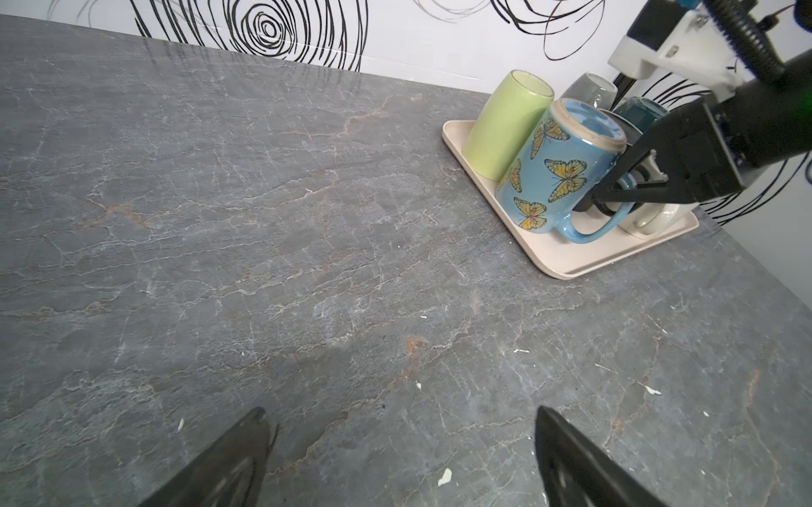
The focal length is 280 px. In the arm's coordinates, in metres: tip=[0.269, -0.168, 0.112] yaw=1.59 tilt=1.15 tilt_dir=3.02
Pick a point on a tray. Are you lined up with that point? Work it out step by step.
Tray: at (565, 259)
Where the gripper would land if it went straight down: (353, 452)
Offset right in the image ≈ 0.230 m
Offset up in the image ≈ 0.183 m
Image right, in the arm's axes = (cos(yaw), sin(yaw)) = (cos(1.59), sin(1.59)) = (-0.019, 1.000)
Image up, in the arm's axes = (-sin(yaw), cos(yaw)) = (-1.000, -0.019)
Move = offset right × image right + offset up × image up = 0.230 × (-0.019, 1.000) + 0.183 × (-1.000, -0.019) = (-0.187, 0.227) m
New position = tip + move = (0.269, -0.168) + (-0.187, 0.227) = (0.082, 0.059) m
Length of the move = √((-0.187)² + 0.227²) = 0.294 m
Lined up (within 0.02 m)? 0.294 ≥ 0.02, so no
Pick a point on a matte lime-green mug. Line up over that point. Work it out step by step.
Matte lime-green mug: at (520, 101)
Where the gripper would land if it went straight down: (353, 452)
Offset right in the image ≈ 0.143 m
Offset up in the image ≈ 0.310 m
Image right, in the arm's axes = (cos(yaw), sin(yaw)) = (cos(1.59), sin(1.59)) = (-0.019, 1.000)
Image up, in the arm's axes = (-sin(yaw), cos(yaw)) = (-1.000, -0.019)
Move = offset right × image right + offset up × image up = 0.143 × (-0.019, 1.000) + 0.310 × (-1.000, -0.019) = (-0.313, 0.137) m
New position = tip + move = (0.269, -0.168) + (-0.313, 0.137) = (-0.044, -0.031) m
Length of the move = √((-0.313)² + 0.137²) = 0.342 m
Already lined up (within 0.02 m)? 0.342 ≥ 0.02, so no
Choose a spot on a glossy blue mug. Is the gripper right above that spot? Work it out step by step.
Glossy blue mug: at (573, 146)
Where the gripper would land if it went straight down: (353, 452)
Offset right in the image ≈ 0.171 m
Offset up in the image ≈ 0.226 m
Image right, in the arm's axes = (cos(yaw), sin(yaw)) = (cos(1.59), sin(1.59)) = (-0.019, 1.000)
Image up, in the arm's axes = (-sin(yaw), cos(yaw)) = (-1.000, -0.019)
Move = offset right × image right + offset up × image up = 0.171 × (-0.019, 1.000) + 0.226 × (-1.000, -0.019) = (-0.229, 0.167) m
New position = tip + move = (0.269, -0.168) + (-0.229, 0.167) = (0.040, -0.001) m
Length of the move = √((-0.229)² + 0.167²) = 0.283 m
Lined up (within 0.02 m)? 0.283 ≥ 0.02, so no
